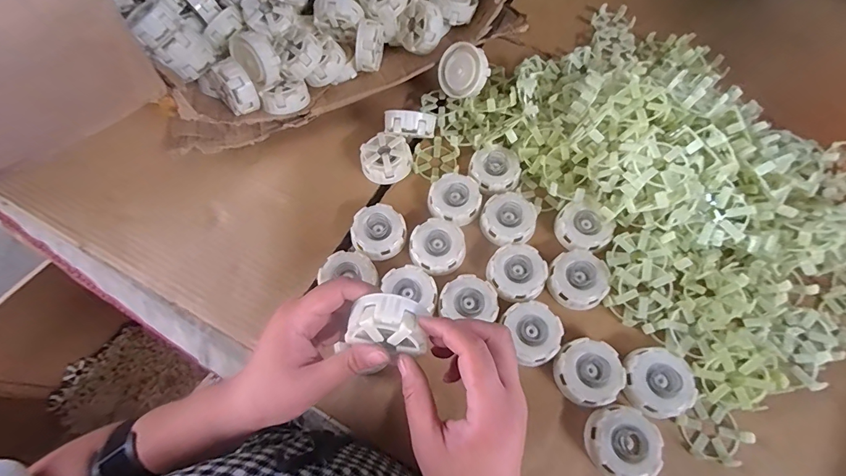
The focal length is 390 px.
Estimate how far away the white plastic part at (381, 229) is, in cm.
43.3
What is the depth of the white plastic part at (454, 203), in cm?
44.8
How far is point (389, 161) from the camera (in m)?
0.460
